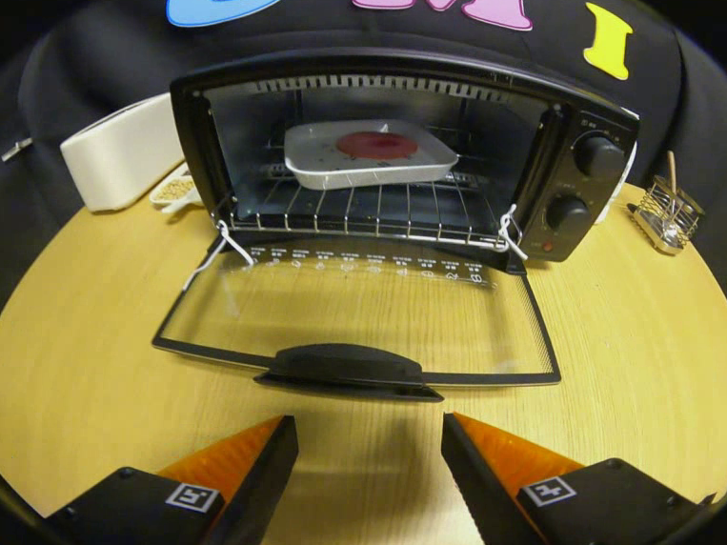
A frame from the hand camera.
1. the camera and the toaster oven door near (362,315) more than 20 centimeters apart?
yes
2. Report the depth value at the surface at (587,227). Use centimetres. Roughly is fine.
21 centimeters
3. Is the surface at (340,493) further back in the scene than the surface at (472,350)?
no
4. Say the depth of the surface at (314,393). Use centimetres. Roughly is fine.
19 centimeters
